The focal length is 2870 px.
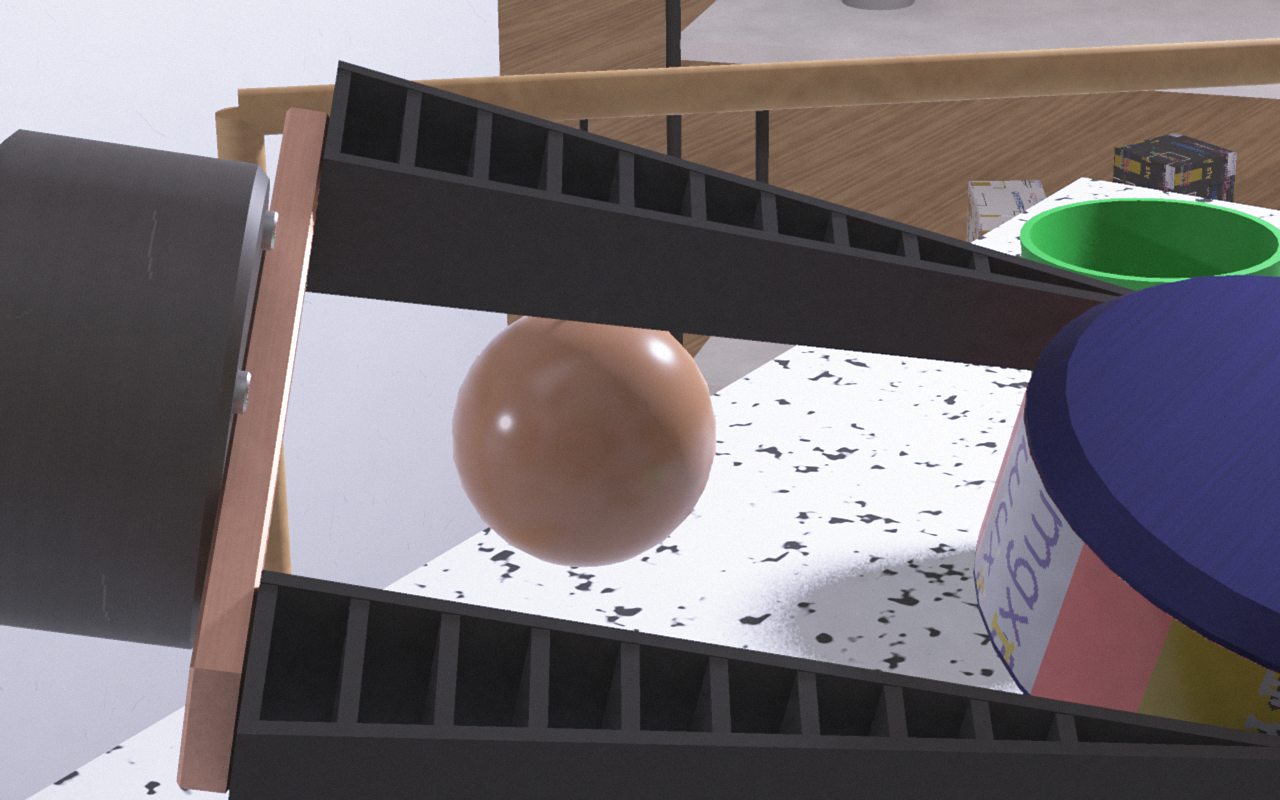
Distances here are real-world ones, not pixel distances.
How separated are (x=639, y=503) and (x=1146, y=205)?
1.184 ft

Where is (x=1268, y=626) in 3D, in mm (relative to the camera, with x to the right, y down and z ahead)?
(73, 26, 332)

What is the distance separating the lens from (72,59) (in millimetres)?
1209

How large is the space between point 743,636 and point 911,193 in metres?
3.182

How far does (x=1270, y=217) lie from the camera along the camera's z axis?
1.233m

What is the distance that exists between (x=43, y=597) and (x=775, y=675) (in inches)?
3.41

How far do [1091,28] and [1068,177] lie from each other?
170.8cm

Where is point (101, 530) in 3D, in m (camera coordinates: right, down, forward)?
(-0.062, 0.015, 0.328)

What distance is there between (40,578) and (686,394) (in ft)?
0.912

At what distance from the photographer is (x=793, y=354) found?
3.563 feet

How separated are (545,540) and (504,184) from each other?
0.218 meters

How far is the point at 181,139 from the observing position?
127.6 centimetres

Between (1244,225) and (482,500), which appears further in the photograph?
(1244,225)

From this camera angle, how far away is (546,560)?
60.9 centimetres

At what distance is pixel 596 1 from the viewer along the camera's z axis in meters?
5.063

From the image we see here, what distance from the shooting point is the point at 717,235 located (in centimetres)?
39.2

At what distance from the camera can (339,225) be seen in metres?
0.390

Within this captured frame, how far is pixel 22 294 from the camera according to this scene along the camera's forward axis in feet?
1.065

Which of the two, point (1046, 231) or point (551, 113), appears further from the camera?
point (1046, 231)

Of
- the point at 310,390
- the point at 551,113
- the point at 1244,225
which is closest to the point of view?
the point at 551,113

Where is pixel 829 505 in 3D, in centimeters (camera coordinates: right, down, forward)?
(6.3, 3.5, 95.4)

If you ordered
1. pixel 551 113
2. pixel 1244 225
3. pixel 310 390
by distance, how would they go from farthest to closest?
pixel 310 390
pixel 1244 225
pixel 551 113
